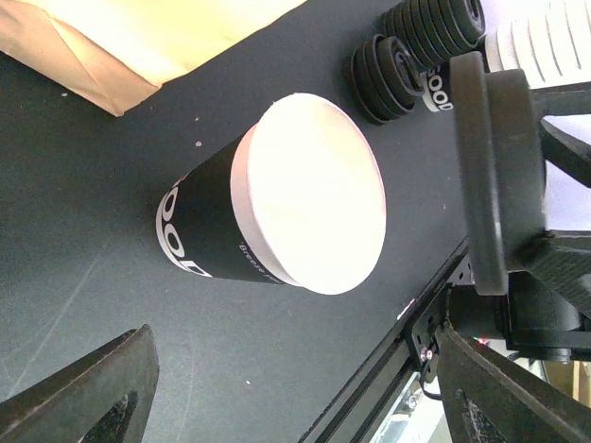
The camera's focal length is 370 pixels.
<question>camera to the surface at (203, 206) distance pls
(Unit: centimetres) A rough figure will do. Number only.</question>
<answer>17</answer>
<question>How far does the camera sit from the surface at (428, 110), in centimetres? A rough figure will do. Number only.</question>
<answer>53</answer>
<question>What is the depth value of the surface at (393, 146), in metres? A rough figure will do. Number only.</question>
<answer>0.44</answer>
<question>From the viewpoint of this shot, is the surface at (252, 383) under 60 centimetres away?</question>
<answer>yes</answer>
